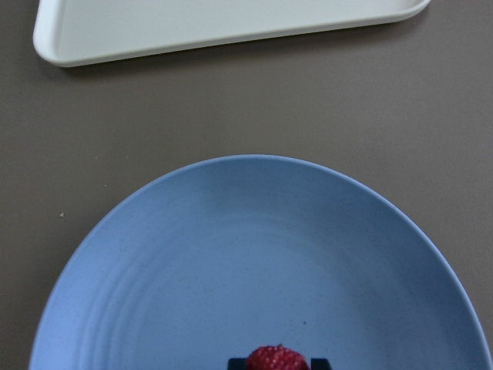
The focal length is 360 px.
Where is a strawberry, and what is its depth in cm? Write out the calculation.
Position in the image: (269, 358)
Edges: (248, 357), (303, 357)
Size in pixels = 303 - 248 = 55 px
Actual size ≈ 2.3 cm
Distance from the camera = focal length × actual size / size in pixels = 360 × 2.3 / 55 = 15.1 cm
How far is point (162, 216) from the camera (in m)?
0.210
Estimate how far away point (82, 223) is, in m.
0.242
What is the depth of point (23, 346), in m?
0.221
